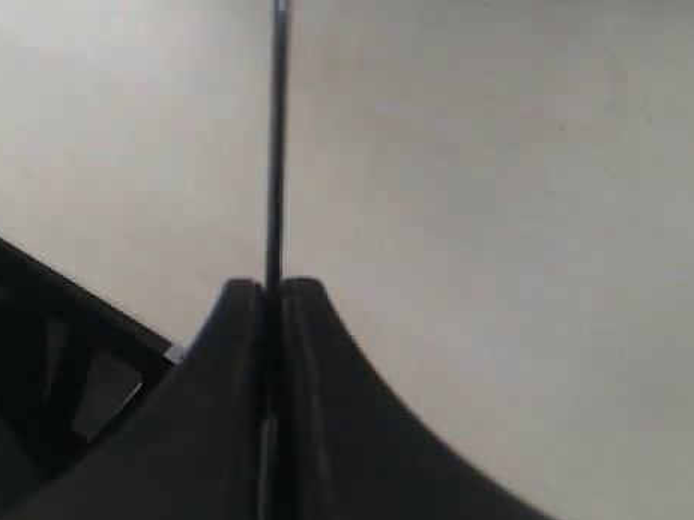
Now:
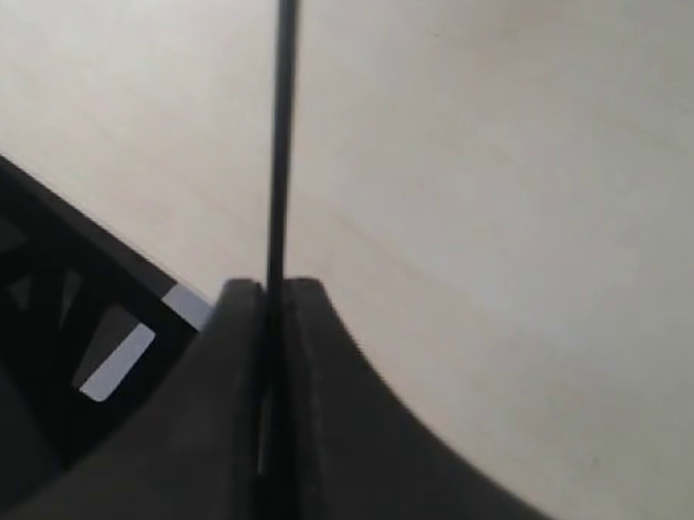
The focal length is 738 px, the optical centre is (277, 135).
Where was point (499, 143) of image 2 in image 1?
[341, 159]
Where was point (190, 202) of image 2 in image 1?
[118, 238]
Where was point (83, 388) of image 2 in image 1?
[80, 431]
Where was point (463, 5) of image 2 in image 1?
[302, 54]
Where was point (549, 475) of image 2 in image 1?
hidden
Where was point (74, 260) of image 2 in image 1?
[57, 311]
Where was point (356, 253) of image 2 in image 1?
[248, 263]
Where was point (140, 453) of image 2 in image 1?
on the gripper
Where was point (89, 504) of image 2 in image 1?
on the gripper
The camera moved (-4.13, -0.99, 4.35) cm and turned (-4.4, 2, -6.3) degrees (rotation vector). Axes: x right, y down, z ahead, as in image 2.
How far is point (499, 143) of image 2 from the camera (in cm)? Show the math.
Same point in image 1: (341, 159)
Lens distortion: small
With the camera's turn undone = (341, 159) rotated by (4.4, -2, 6.3) degrees = (315, 108)
Disparity in x = 315 − 499 = -184 px
Pixels from centre = 315 − 277 = 38 px
Depth = (focal length × move right − pixels from centre × move ahead) / disparity = (738 × (-4.13) − 38 × 4.35) / (-184) = (-3047.94 − 165.3) / (-184) = -3213.24 / (-184) = 17.5 cm
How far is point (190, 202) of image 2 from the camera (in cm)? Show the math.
Same point in image 1: (118, 238)
Lens distortion: small
With the camera's turn undone = (118, 238) rotated by (4.4, -2, 6.3) degrees = (85, 162)
Disparity in x = 85 − 190 = -105 px
Pixels from centre = 85 − 277 = -192 px
Depth = (focal length × move right − pixels from centre × move ahead) / disparity = (738 × (-4.13) − (-192) × 4.35) / (-105) = (-3047.94 − (-835.2)) / (-105) = -2212.74 / (-105) = 21.1 cm
